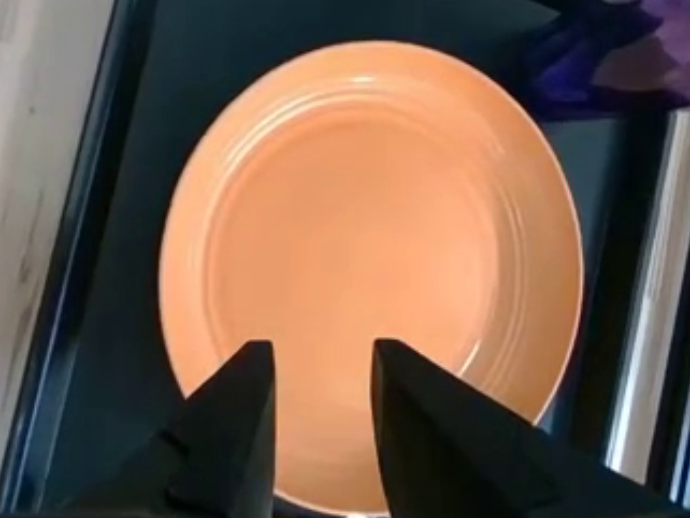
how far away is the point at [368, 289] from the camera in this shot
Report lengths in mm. 401 mm.
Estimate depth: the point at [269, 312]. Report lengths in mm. 375 mm.
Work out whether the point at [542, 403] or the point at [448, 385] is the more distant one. The point at [542, 403].
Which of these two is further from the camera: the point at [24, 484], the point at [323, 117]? The point at [323, 117].
